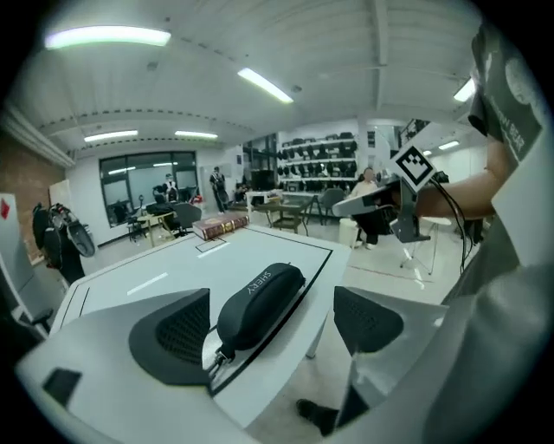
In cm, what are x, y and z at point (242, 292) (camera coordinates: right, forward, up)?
(-4.6, 16.0, -9.4)

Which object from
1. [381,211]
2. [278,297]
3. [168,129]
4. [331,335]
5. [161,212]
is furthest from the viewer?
[168,129]

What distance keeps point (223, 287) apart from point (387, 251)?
2144mm

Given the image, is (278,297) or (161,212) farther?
(161,212)

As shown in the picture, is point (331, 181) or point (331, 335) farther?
point (331, 181)

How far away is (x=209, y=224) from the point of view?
50.0 centimetres

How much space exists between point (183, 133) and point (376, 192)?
4201 mm

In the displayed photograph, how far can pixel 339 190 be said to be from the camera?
227.3 cm

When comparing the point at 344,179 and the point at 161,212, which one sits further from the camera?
the point at 344,179

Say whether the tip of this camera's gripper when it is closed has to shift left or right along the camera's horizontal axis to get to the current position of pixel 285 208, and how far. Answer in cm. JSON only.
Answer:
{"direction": "right", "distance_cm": 9.7}

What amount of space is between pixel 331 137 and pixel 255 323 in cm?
353.2

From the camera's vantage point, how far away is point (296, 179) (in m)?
3.296

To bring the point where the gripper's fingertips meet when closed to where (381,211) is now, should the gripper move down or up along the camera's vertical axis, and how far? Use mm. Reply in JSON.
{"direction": "up", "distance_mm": 74}

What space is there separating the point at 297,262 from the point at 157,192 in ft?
9.025

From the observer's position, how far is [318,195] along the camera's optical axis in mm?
2968

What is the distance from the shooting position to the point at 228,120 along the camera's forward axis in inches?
119.49

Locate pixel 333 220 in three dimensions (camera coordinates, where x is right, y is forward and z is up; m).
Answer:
(1.349, 2.970, 0.044)

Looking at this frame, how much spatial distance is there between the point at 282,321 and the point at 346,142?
10.487 ft

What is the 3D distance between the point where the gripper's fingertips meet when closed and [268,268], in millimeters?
108

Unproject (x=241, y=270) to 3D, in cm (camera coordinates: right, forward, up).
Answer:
(-8.6, 29.7, -11.6)

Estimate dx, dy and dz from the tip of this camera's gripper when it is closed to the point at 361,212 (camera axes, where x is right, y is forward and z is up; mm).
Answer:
(135, 89, 71)

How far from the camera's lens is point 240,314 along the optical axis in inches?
5.12

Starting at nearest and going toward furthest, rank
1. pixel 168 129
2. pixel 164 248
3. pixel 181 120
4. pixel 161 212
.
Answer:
pixel 164 248 < pixel 161 212 < pixel 181 120 < pixel 168 129

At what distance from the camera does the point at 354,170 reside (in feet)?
7.958

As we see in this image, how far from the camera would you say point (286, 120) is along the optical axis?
11.070 feet

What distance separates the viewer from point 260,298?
150 mm

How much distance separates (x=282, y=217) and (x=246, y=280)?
197.1 cm
